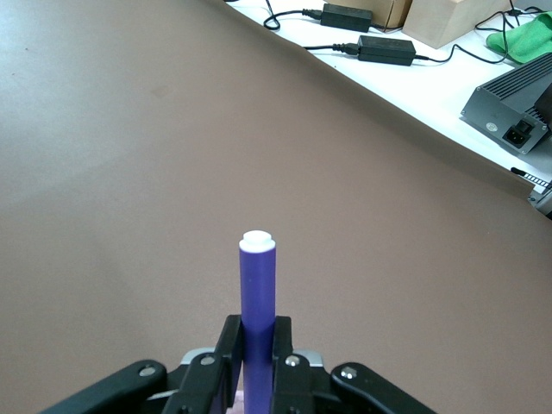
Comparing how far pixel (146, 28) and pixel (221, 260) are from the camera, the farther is pixel (146, 28).
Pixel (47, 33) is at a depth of 58.9 cm.
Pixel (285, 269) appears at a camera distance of 34.6 cm.
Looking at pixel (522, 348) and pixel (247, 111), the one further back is pixel (247, 111).
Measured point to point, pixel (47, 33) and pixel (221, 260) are 56.2 cm apart.
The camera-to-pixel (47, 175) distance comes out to 39.6 cm.
